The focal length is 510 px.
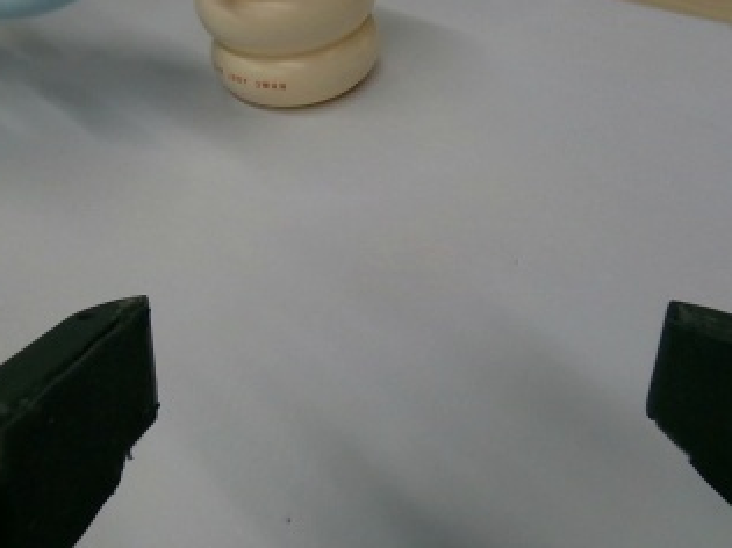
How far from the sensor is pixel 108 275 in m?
0.229

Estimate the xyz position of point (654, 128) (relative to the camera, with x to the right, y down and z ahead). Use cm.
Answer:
(15.0, -7.6, 26.6)

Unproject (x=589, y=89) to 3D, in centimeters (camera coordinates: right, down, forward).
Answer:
(12.7, -10.6, 29.2)

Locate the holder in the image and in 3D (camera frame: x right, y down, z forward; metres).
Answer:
[289,49], at (-0.040, -0.117, 0.262)

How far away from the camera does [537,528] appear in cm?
15.4

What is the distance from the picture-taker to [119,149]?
287 millimetres

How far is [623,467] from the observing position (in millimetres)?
163

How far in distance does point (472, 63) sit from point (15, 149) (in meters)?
0.283

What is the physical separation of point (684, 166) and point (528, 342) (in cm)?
13.3

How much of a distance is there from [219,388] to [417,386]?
0.074 m

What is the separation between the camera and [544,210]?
236mm

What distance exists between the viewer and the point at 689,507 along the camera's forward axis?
6.11 inches

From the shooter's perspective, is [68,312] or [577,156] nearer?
[68,312]

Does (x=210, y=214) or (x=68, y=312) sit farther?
(x=210, y=214)

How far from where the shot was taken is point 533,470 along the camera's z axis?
0.540 feet

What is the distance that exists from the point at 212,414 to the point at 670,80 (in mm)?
302

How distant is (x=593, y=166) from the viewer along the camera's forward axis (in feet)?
0.827

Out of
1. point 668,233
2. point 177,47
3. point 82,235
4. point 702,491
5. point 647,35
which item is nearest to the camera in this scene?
point 702,491
